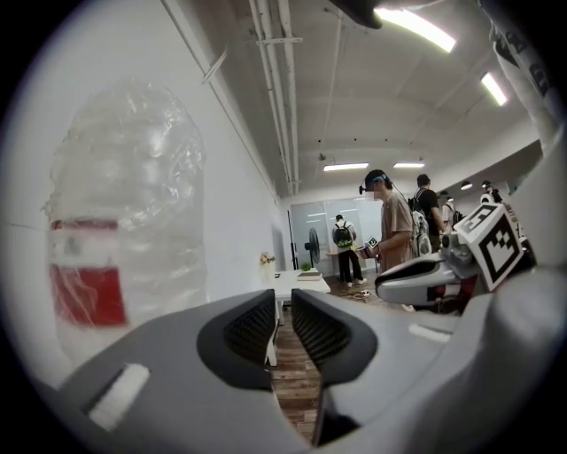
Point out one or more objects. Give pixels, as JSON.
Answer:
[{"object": "bottle", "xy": [124, 223]}]

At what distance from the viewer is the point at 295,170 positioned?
286.6 centimetres

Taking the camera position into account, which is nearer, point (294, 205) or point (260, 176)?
point (260, 176)

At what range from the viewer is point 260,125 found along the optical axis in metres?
2.176

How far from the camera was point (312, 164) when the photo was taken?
3.843 meters

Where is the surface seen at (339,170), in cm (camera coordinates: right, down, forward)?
(181.1, -183.3, 407.4)

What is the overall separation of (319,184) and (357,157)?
4.865ft

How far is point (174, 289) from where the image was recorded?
0.120m

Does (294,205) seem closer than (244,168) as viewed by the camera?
No

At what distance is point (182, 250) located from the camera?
0.141 metres

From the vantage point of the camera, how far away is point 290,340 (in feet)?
4.121

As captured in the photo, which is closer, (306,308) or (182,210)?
(306,308)

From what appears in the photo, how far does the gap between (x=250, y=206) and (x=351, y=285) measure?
2.758 m

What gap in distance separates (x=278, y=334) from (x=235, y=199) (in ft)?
5.317

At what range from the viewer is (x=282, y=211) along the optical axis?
13.572ft

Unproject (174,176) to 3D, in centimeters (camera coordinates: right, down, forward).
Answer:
(-13.3, -5.9, 12.8)

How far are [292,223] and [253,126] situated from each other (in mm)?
2907

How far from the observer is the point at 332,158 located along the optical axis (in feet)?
11.756
